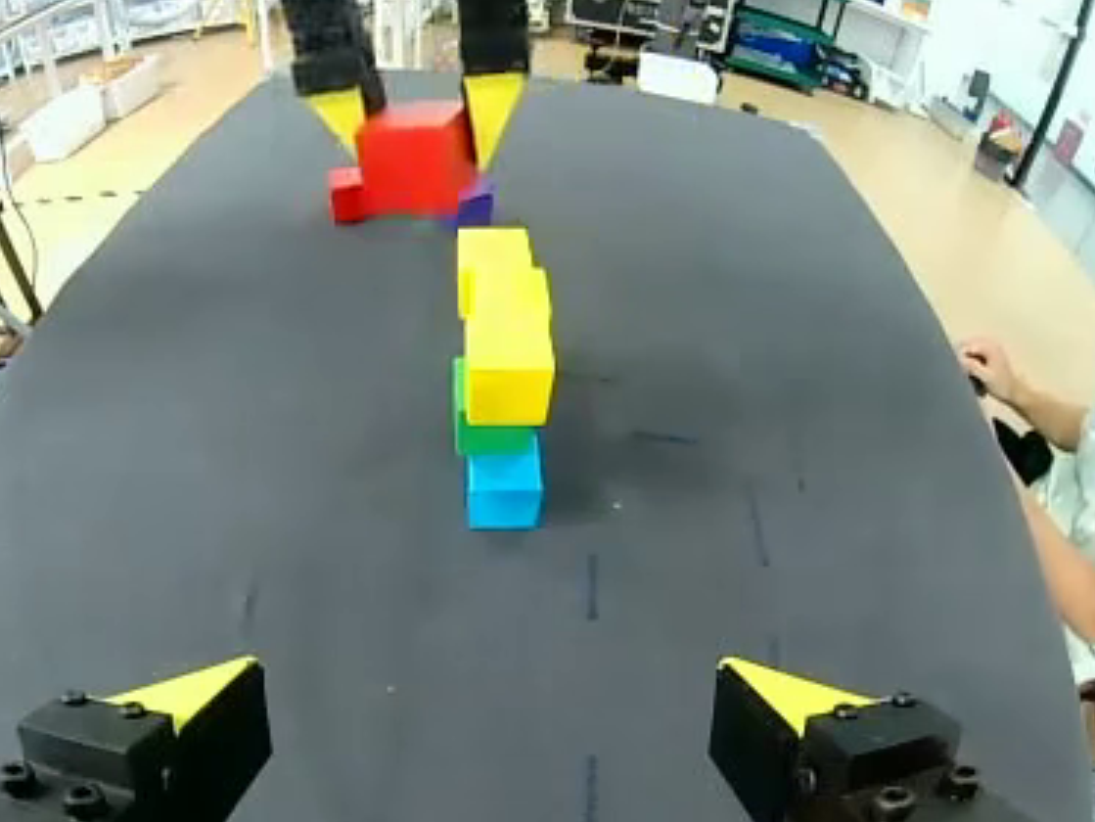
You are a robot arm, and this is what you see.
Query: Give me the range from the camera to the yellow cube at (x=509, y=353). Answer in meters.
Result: About 0.22 m.
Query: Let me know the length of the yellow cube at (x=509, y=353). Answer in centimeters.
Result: About 4 cm.
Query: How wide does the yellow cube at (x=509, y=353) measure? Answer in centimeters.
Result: About 3 cm.
